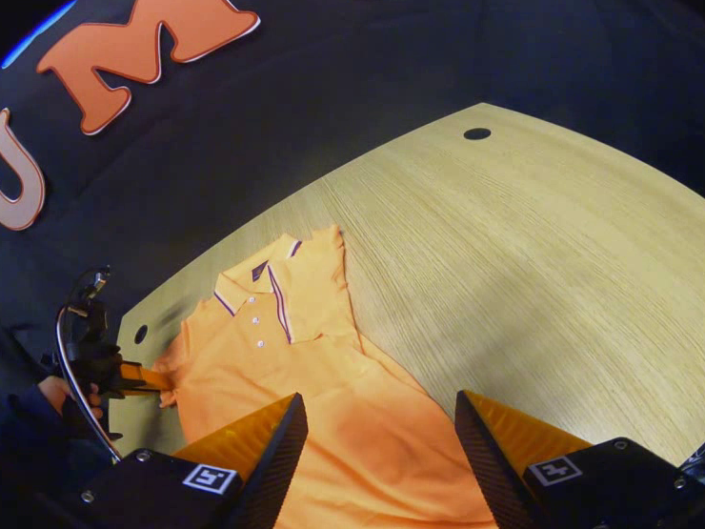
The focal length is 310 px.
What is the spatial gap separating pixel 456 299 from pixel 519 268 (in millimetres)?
79

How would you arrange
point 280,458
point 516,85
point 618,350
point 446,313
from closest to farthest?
point 280,458, point 618,350, point 446,313, point 516,85

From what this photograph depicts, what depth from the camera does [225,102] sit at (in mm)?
417

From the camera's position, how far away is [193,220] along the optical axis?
0.56 metres

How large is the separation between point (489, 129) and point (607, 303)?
0.43 metres

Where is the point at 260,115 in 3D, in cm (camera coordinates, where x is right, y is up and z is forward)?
(-16.4, 29.5, 46.0)

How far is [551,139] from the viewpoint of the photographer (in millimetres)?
400

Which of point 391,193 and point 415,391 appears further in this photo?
point 391,193

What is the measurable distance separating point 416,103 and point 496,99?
0.725 ft

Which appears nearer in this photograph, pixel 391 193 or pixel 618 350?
pixel 618 350

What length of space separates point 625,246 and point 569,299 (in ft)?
0.37

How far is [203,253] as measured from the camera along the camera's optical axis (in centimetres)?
61.9

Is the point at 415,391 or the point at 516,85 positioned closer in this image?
the point at 415,391

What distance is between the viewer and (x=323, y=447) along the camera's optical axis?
0.24m

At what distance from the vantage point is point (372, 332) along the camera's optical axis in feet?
1.02

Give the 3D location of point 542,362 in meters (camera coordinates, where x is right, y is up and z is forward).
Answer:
(0.165, -0.097, 0.216)

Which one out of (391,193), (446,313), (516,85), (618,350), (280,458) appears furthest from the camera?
(516,85)

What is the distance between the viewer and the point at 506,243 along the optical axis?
31.6 cm

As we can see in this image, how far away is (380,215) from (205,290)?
1.122 feet

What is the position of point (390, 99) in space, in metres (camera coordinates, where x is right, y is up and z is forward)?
(0.068, 0.365, 0.512)

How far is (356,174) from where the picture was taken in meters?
0.55

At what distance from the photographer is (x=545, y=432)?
0.274 feet

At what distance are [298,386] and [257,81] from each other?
0.52m
